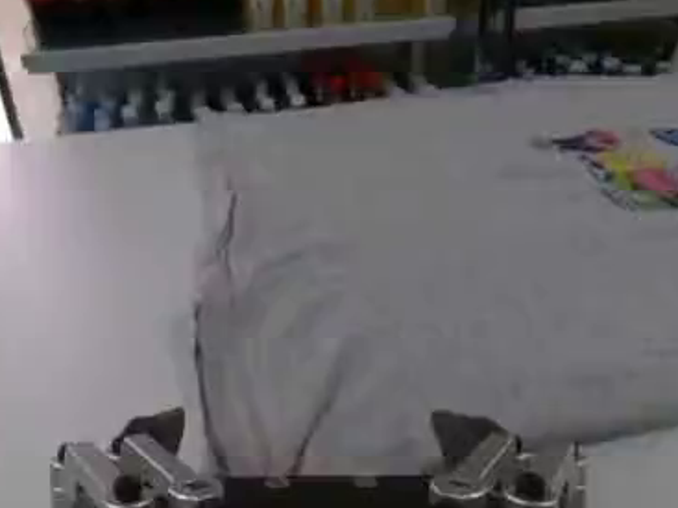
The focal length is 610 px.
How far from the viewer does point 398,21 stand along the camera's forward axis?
129.6 cm

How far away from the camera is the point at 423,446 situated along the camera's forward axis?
22.8 cm

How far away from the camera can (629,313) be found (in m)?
0.30

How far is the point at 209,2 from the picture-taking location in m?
1.23

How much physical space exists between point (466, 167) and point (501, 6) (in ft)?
2.85

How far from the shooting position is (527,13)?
1.32 meters

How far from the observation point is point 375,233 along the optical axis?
1.219 feet

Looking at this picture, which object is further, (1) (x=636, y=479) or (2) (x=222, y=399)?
(2) (x=222, y=399)

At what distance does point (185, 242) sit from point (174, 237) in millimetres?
12

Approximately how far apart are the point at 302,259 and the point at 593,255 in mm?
159

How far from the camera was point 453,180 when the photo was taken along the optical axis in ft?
1.44

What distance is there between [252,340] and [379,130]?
0.29 m

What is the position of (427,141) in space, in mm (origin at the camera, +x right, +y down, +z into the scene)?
(69, -90, 503)

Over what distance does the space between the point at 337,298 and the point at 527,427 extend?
0.372 ft

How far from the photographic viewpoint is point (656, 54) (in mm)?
1551

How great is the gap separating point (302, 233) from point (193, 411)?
6.04 inches

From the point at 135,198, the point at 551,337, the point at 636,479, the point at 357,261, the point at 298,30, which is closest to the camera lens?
the point at 636,479

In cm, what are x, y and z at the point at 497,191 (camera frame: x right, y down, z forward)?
(10.5, -4.2, 42.2)

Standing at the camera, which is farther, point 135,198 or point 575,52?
point 575,52

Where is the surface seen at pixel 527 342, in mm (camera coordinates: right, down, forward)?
(83, 40, 282)

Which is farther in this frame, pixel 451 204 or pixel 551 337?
pixel 451 204

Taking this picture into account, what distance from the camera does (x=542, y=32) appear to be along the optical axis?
1564 mm

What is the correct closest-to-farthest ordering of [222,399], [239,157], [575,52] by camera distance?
[222,399] < [239,157] < [575,52]
